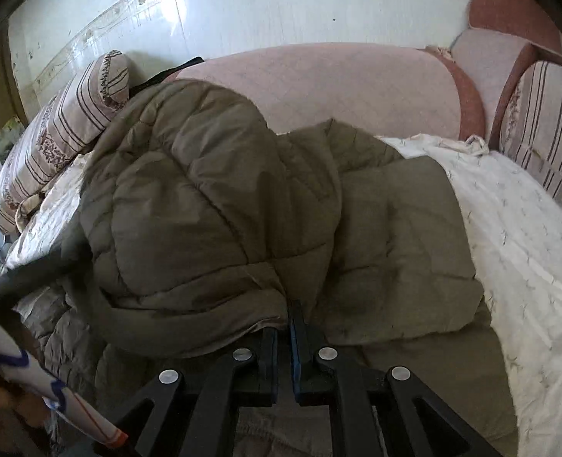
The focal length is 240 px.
**Question:** what is the distance from camera to the surface at (442, 319) minus the distance to the surface at (261, 387)
A: 0.061 metres
B: 0.039 metres
**Answer:** A: 0.061 metres

**Question:** Judge whether the surface at (196, 256) lies more than 0.06 metres away from the camera.
A: No
B: Yes
**Answer:** B: Yes

**Question:** The surface at (454, 305) — depth?
A: 0.127 metres
B: 0.068 metres
**Answer:** A: 0.127 metres

**Question:** Camera-to-surface at (217, 283) range?
A: 0.107 metres
B: 0.062 metres
**Answer:** A: 0.107 metres

**Question:** What is the distance between the camera and the surface at (114, 237)?
A: 0.220 metres
B: 0.106 metres
**Answer:** B: 0.106 metres

**Question:** Camera-to-surface at (446, 394) range?
A: 0.150 metres
B: 0.249 metres
C: 0.090 metres
**Answer:** C: 0.090 metres

